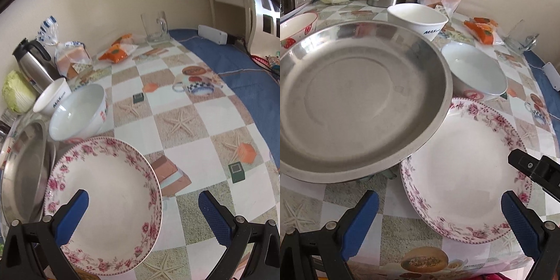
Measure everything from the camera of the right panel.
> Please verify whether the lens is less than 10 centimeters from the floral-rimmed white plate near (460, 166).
No
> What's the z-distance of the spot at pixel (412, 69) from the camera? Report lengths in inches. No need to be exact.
8 inches
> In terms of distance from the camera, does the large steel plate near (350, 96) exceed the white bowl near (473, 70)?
No
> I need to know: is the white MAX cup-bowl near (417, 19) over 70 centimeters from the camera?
No
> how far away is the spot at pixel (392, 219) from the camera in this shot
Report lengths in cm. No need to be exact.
15 centimeters
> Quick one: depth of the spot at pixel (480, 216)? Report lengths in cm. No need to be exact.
17 centimeters
